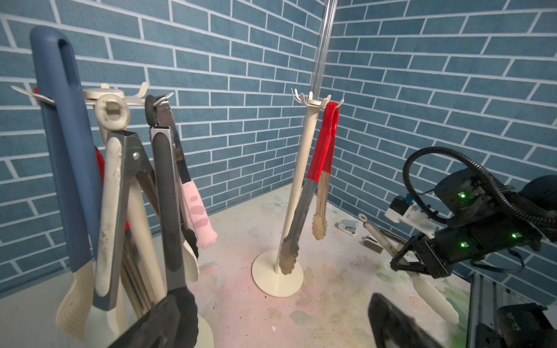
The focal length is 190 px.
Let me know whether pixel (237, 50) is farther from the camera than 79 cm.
no

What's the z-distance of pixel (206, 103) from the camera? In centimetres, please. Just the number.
55.8

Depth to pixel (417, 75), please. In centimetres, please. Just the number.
60.8

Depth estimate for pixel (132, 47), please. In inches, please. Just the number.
15.9

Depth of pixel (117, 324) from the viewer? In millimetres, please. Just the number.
165

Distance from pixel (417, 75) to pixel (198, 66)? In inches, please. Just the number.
25.9

